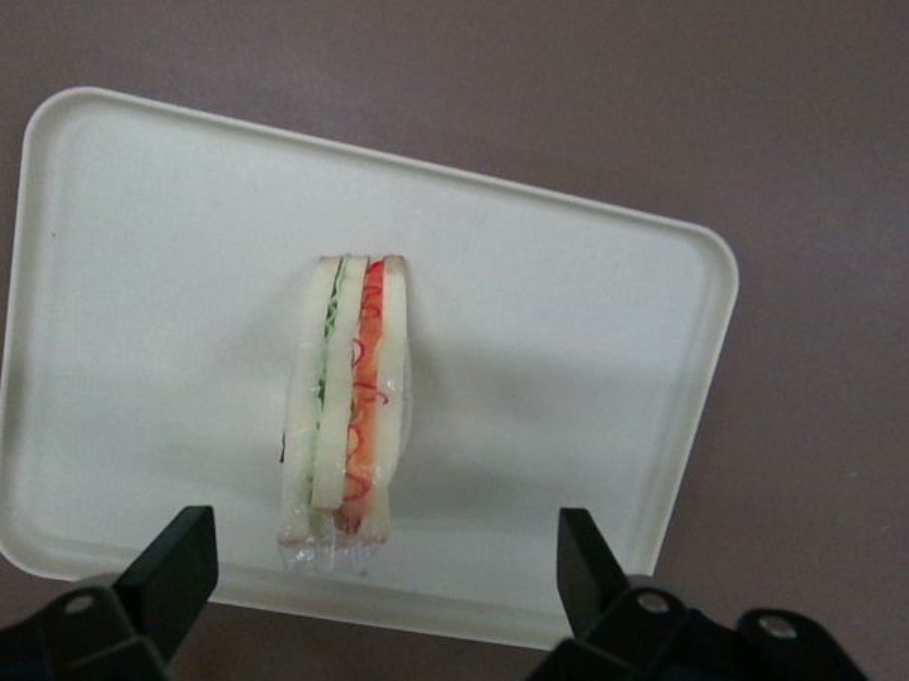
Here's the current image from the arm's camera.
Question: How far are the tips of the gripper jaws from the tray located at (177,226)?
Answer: 217 mm

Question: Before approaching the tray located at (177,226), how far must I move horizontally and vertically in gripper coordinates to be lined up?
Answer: left by 123 mm; up by 83 mm

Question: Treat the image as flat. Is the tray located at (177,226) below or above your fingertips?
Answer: above

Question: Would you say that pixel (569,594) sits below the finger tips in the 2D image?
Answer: yes

